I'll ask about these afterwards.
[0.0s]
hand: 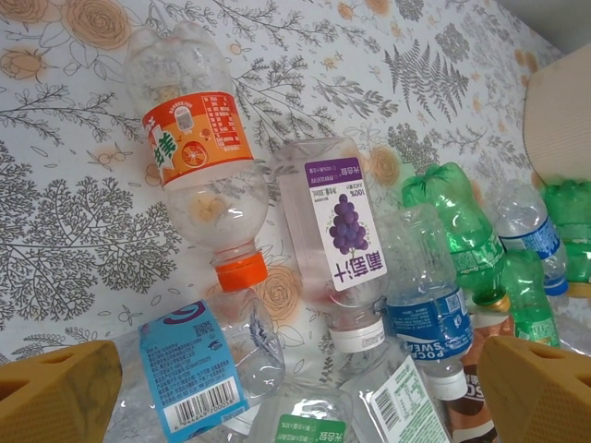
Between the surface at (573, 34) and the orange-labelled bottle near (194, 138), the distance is 32 in.
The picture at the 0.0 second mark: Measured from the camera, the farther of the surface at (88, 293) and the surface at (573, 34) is the surface at (573, 34).
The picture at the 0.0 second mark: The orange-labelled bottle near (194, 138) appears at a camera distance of 8 in.
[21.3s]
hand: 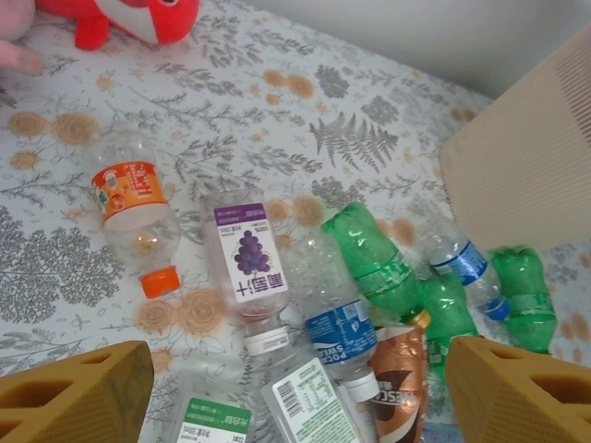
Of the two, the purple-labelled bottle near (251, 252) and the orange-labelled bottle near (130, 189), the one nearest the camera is the orange-labelled bottle.
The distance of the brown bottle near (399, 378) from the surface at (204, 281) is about 8 in.
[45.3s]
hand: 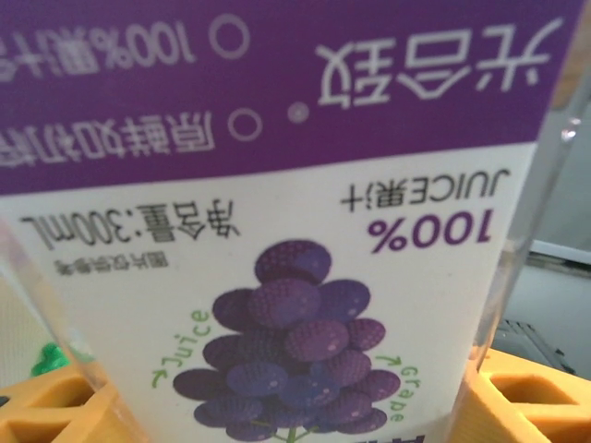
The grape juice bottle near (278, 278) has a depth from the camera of 2 in.
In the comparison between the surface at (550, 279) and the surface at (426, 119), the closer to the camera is the surface at (426, 119).
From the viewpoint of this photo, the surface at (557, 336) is 37 in away.
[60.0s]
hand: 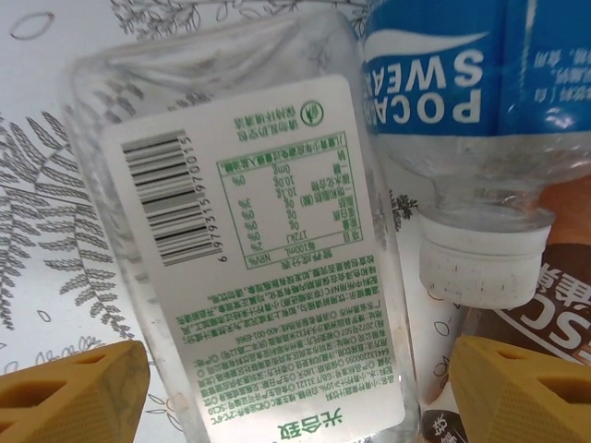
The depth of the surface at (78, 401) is 3 in.
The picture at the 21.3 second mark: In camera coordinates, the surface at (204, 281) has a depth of 14 in.
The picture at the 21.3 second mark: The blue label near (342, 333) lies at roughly 13 in from the camera.
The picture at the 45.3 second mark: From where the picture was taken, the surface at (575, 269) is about 35 in away.
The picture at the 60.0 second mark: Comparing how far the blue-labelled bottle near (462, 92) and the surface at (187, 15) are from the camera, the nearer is the blue-labelled bottle near (462, 92).
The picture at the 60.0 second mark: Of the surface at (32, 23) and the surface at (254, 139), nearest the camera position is the surface at (254, 139).
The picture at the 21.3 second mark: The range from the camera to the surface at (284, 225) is 17 in.
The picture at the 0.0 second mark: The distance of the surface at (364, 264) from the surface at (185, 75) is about 7 in.
